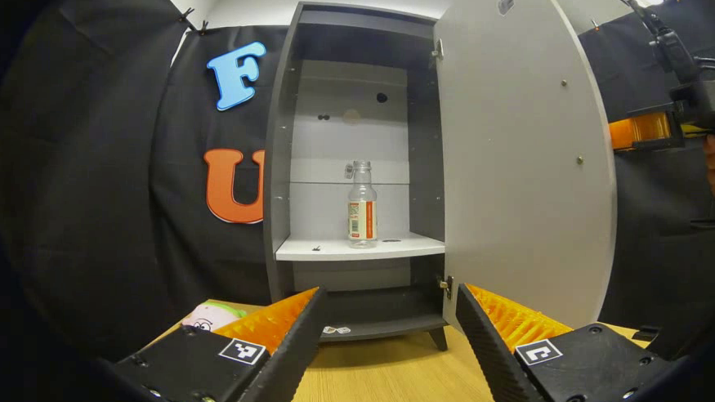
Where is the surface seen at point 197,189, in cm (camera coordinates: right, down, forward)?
(-57.4, -2.9, 80.9)

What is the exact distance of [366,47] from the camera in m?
0.581

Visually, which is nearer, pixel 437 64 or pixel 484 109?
pixel 484 109

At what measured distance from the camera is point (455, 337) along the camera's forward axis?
0.547 metres

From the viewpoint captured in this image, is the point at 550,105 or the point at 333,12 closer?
the point at 550,105

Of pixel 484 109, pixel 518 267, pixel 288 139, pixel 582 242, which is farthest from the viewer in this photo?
pixel 288 139

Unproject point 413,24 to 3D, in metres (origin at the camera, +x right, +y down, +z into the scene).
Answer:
(0.116, -0.479, 0.485)

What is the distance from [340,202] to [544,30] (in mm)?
647

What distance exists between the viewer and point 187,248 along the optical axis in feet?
2.651

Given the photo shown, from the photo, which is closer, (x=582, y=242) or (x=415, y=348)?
(x=582, y=242)

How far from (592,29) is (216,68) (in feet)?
5.871

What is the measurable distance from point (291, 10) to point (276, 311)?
1822 mm

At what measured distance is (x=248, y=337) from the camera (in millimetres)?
93

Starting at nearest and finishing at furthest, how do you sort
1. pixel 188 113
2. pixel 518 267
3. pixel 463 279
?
1. pixel 518 267
2. pixel 463 279
3. pixel 188 113

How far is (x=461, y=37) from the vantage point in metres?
0.381

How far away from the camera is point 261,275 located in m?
0.838

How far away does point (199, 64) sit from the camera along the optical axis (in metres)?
0.800

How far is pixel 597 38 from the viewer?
0.609 metres

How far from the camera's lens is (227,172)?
2.727ft

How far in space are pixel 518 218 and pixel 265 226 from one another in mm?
387

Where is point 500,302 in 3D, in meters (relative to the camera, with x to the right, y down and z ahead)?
(0.072, 0.064, 0.115)

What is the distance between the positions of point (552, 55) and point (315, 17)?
0.503 metres

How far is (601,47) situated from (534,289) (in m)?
1.382
